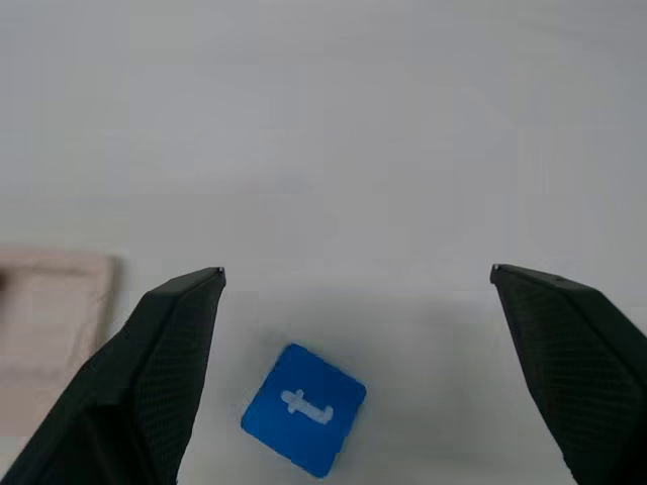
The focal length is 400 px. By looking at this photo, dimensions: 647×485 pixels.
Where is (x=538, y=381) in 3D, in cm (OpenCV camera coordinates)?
(4.6, 2.9, 8.2)

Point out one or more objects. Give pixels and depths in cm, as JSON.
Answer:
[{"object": "blue block", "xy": [304, 408], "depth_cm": 12.4}]

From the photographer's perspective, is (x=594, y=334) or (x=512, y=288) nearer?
(x=594, y=334)

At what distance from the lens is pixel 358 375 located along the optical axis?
0.446ft

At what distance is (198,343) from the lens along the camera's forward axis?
83mm

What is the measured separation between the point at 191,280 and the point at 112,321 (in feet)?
0.23

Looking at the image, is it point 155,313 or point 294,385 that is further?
point 294,385

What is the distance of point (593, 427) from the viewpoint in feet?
0.21

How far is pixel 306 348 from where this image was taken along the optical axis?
5.43 inches

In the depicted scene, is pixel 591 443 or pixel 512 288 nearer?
pixel 591 443

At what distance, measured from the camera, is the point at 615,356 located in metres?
0.06

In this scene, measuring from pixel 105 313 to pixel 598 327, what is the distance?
0.464 ft

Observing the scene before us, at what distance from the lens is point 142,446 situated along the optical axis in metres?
0.06

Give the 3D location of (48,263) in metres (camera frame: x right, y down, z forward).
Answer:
(-0.098, 0.008, 0.144)

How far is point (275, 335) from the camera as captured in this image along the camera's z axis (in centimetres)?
13.7

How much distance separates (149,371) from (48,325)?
101 millimetres

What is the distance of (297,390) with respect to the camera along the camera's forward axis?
126 millimetres

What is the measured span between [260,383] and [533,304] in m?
0.09
